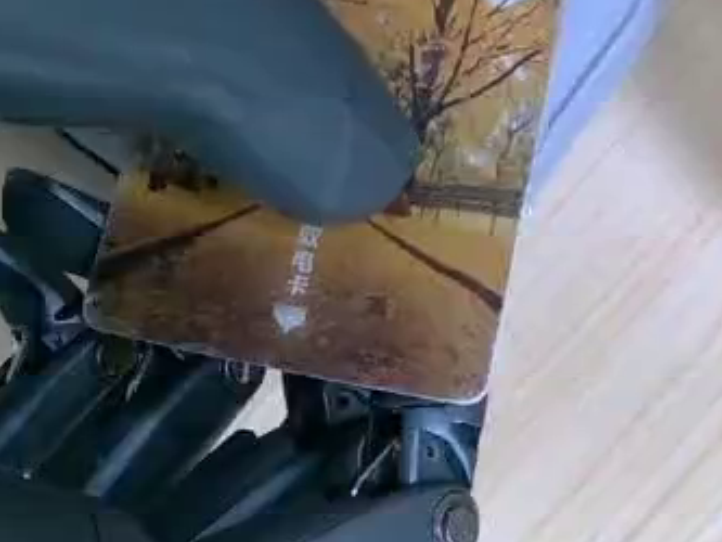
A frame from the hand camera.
(1) Distance of the surface at (374,343) from the lens?
A) 43 centimeters B) 19 centimeters C) 12 centimeters D) 28 centimeters
Solution: C)
(2) Is the surface at (37,202) further away from the camera than the surface at (569,458)?
A) No B) Yes
Solution: A)
(3) What's the distance from my viewpoint to the surface at (653,337)?
A) 42 centimeters B) 21 centimeters
Solution: B)
(4) What is the Euclidean distance between the surface at (37,202) and the surface at (712,454)?
A) 54 centimeters B) 99 centimeters C) 16 centimeters D) 30 centimeters
Solution: C)
(5) Could you work out the distance between the surface at (653,337) and the surface at (569,458)?
A) 3 centimeters B) 6 centimeters
Solution: A)
